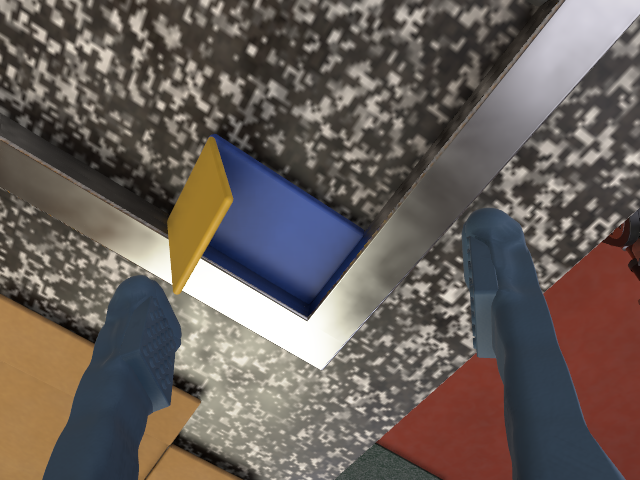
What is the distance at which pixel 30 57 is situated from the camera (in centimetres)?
20.5

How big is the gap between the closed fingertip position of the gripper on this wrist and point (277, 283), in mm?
106

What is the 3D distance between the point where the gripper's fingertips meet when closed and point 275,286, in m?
0.108

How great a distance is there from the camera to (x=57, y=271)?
262mm

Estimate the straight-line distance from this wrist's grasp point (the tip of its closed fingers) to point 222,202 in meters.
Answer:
0.056

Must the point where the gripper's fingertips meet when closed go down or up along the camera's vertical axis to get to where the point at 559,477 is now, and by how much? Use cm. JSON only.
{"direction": "down", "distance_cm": 2.0}

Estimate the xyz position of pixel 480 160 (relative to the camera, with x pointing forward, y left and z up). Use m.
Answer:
(0.183, -0.075, 0.037)

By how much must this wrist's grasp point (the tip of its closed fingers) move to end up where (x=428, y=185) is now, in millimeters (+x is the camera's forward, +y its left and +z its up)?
(55, -56, 40)

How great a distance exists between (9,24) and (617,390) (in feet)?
5.807

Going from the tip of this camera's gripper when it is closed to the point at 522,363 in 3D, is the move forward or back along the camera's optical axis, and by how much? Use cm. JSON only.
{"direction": "back", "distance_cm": 6.2}

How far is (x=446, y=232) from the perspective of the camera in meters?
0.221

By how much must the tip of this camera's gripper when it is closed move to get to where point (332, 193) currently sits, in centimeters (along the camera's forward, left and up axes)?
(8.3, -1.0, 3.9)

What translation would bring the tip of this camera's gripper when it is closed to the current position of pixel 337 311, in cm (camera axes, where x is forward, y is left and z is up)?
(9.2, -1.3, -2.9)

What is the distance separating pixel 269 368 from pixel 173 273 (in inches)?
4.73

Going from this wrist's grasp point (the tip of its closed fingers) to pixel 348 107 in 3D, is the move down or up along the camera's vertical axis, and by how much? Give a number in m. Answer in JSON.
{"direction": "up", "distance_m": 0.080}

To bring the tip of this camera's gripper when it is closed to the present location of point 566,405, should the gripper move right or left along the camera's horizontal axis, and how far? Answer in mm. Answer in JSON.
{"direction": "right", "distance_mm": 43}

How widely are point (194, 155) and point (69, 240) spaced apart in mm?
108

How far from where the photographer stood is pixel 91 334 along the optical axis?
28.3 centimetres

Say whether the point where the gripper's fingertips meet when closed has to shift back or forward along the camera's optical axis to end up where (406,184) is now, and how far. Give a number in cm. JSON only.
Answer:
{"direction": "forward", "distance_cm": 6.7}

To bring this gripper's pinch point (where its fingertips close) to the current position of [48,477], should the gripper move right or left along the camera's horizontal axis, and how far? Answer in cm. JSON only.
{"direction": "left", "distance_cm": 4.9}
